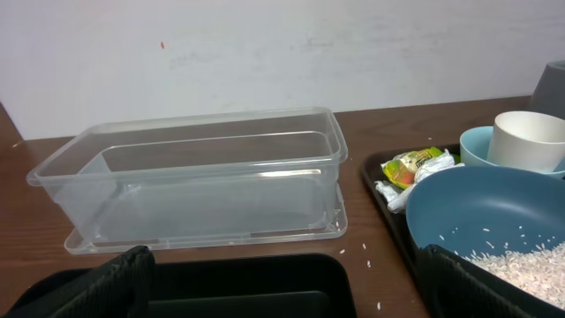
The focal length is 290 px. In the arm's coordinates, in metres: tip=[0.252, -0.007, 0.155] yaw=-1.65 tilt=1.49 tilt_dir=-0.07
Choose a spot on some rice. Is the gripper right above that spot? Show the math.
Rice: pixel (532, 270)
Spot straight below the gripper: below the picture
Error right in the picture ≈ 0.214 m
Error up in the picture ≈ 0.104 m
Picture right, in the arm's axes = (cos(yaw), sin(yaw)) = (cos(-1.65), sin(-1.65)) = (-0.079, -0.997)
Picture up, in the arm's axes = (-sin(yaw), cos(yaw)) = (0.997, -0.079)
Move = error right × picture right + error up × picture up = 0.214 × (-0.079, -0.997) + 0.104 × (0.997, -0.079) = (0.087, -0.222) m
New position = tip + move = (0.252, -0.007) + (0.087, -0.222) = (0.339, -0.229) m
Distance to move = √(0.087² + (-0.222)²) = 0.238 m
Lined up (within 0.02 m)? 0.238 ≥ 0.02, so no
